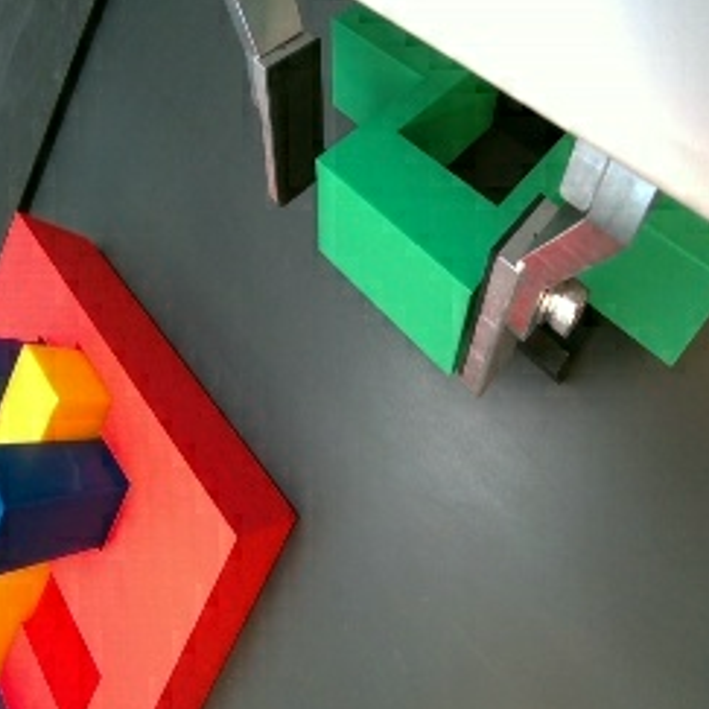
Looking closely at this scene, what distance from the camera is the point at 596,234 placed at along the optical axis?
3.81 inches

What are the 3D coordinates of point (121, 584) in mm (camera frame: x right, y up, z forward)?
(-118, -87, 228)

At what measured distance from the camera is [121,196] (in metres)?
0.331

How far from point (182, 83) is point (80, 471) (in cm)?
20.7

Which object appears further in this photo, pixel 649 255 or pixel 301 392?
pixel 301 392

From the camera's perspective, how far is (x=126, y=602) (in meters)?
0.225

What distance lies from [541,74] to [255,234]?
8.91 inches

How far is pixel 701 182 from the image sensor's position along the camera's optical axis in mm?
61

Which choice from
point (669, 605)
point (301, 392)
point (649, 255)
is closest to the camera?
point (649, 255)

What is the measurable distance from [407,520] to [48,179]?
35.9 cm

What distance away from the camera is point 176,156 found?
1.018 feet

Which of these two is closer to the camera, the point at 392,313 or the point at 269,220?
the point at 392,313

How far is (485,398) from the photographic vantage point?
0.212 meters

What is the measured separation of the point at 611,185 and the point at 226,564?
7.23 inches

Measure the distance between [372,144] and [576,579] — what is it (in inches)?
6.14

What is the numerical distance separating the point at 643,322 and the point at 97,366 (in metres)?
0.255

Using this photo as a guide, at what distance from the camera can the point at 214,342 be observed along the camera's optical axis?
0.928 feet

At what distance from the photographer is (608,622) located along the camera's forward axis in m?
0.185

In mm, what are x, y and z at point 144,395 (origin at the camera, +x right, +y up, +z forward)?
(-108, -16, 233)

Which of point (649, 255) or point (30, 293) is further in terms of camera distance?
point (30, 293)

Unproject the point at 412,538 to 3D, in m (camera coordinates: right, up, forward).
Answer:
(0.028, -0.067, 0.222)

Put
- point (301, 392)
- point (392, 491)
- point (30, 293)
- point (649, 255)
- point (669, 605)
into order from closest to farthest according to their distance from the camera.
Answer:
point (649, 255), point (669, 605), point (392, 491), point (301, 392), point (30, 293)

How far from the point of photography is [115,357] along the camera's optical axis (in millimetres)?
241
